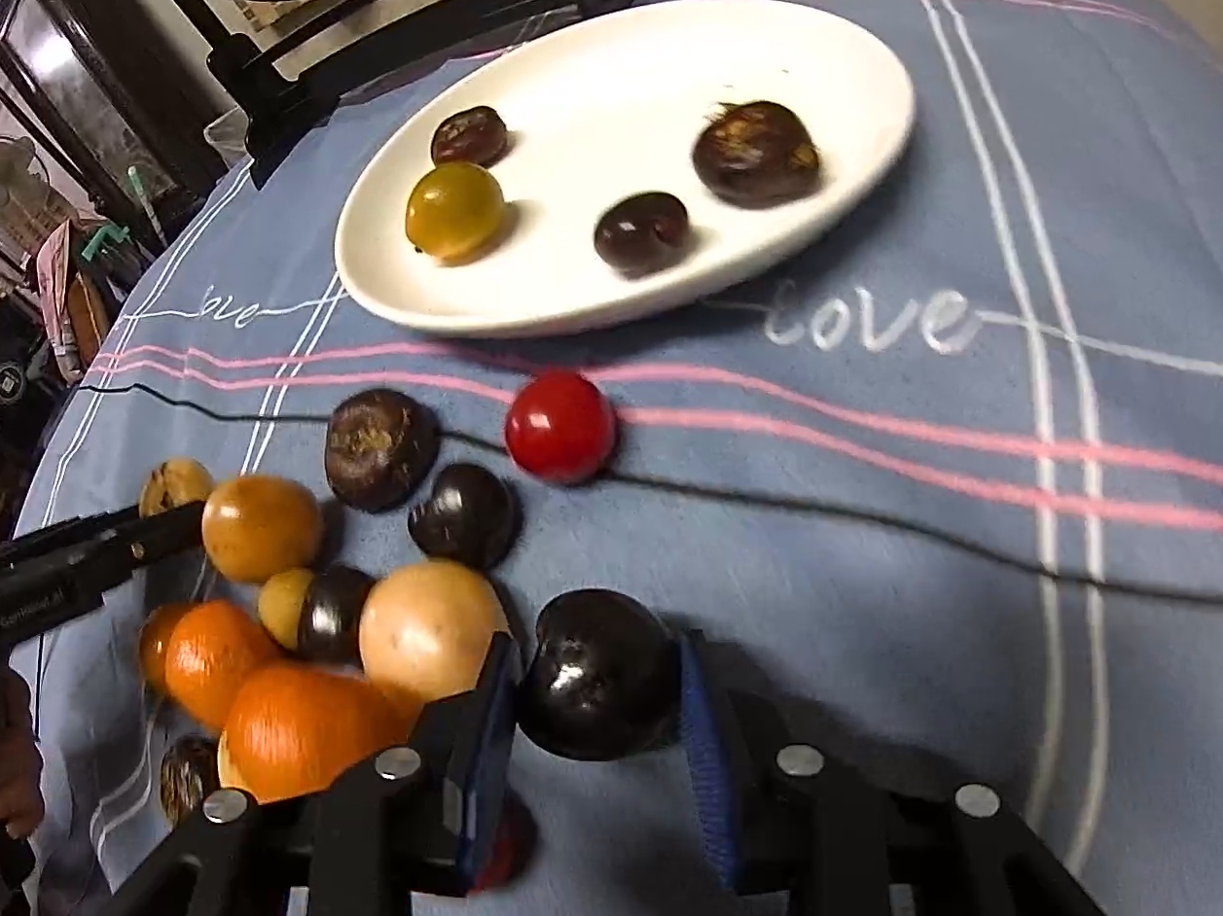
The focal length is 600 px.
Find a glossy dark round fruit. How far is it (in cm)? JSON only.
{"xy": [600, 686], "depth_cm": 10.3}
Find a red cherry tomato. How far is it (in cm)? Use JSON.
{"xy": [562, 418], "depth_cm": 15.8}
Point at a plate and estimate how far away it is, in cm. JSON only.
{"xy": [606, 106], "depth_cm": 25.9}
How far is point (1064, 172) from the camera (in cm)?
14.5
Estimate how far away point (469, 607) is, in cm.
14.2
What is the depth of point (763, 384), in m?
0.159
